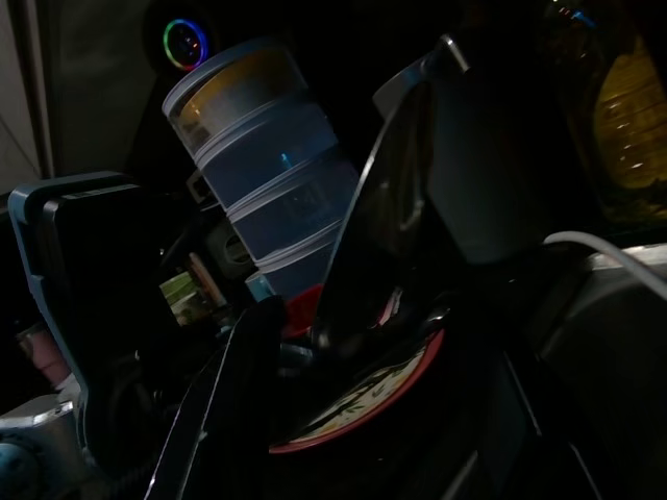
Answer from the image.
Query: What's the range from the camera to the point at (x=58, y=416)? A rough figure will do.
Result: approx. 21 cm
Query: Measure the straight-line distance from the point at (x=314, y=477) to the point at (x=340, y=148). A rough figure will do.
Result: approx. 45 cm
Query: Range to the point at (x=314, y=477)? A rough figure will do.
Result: approx. 29 cm
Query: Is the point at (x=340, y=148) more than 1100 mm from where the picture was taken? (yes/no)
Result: no
